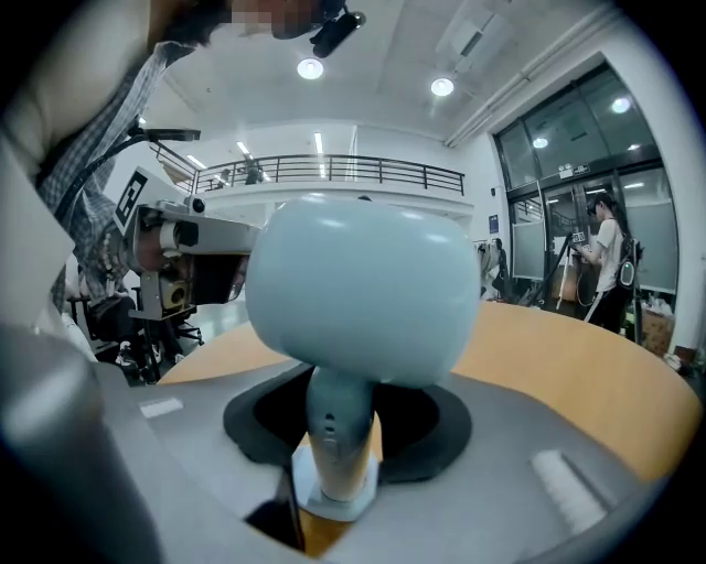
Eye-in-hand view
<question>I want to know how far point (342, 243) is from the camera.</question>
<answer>0.3 feet</answer>
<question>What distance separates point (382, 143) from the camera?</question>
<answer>10.6 feet</answer>
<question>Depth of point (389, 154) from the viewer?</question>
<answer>10.7 feet</answer>
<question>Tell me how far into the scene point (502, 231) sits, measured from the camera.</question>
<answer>8.6 feet</answer>
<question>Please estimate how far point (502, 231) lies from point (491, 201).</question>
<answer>2.4 feet</answer>
